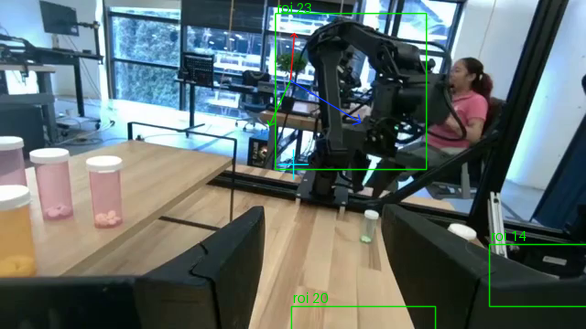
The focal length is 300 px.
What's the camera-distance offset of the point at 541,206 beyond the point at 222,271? 2838 millimetres
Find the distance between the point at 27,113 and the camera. 2706 millimetres
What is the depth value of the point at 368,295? 443 millimetres
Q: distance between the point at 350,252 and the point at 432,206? 338 millimetres
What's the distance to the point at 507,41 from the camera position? 3485 millimetres
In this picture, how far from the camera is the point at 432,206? 764 millimetres
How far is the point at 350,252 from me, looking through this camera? 546 millimetres
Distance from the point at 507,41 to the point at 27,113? 5155 millimetres
